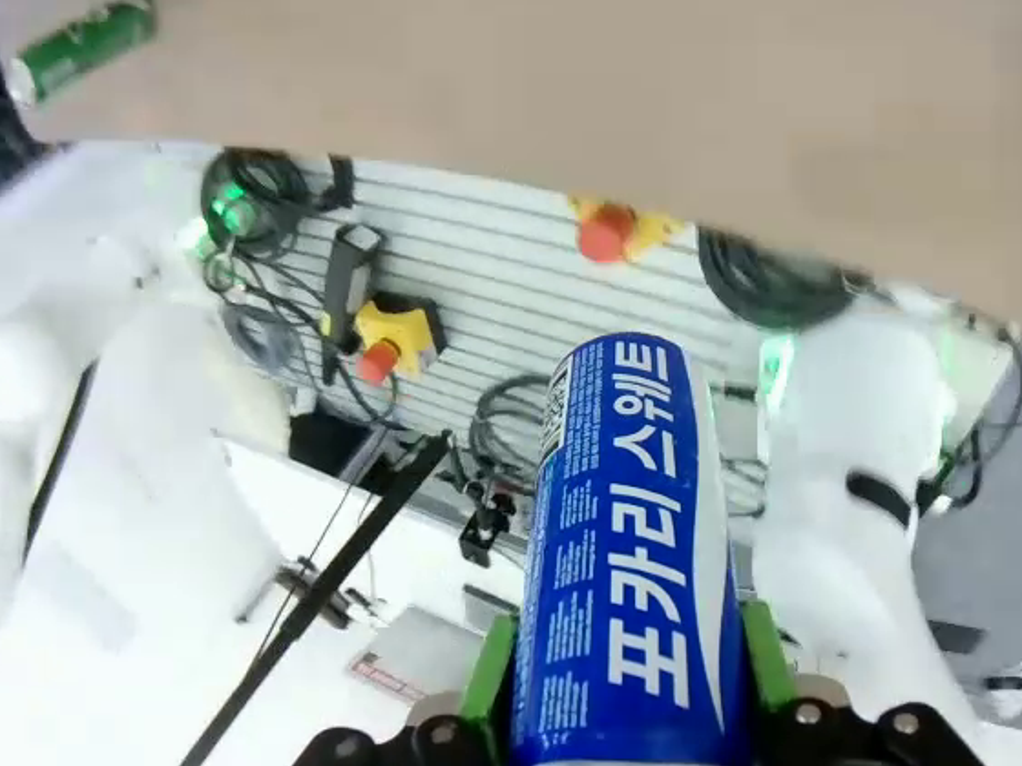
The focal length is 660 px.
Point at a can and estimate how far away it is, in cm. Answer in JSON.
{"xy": [628, 732], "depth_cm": 9.3}
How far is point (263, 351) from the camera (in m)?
0.872
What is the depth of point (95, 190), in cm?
126.5
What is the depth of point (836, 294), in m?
0.473
